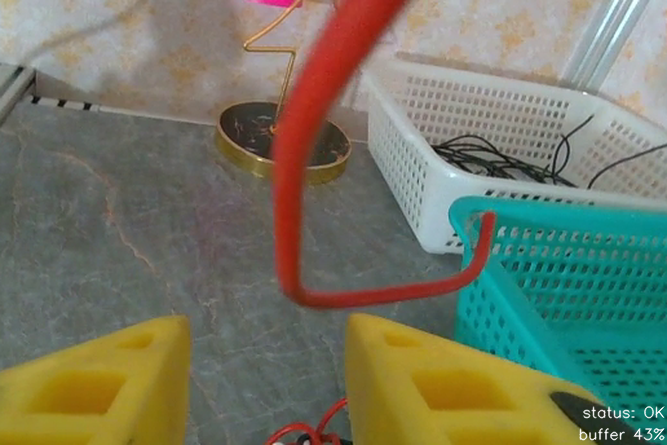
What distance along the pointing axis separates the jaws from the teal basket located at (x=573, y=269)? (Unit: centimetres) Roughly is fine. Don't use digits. twenty-three centimetres
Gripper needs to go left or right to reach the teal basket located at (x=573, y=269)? right
